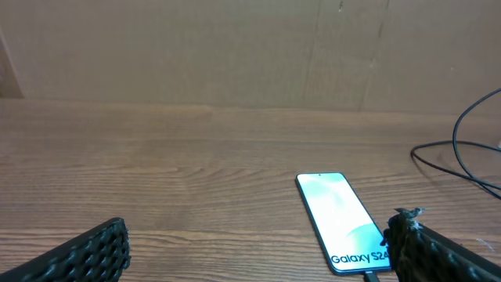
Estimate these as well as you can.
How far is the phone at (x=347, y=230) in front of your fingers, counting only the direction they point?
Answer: That'd be 0.151m.
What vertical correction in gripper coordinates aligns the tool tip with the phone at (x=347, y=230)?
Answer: Move the gripper 0.152m down.
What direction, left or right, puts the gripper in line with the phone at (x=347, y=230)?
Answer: Going by the photo, right.
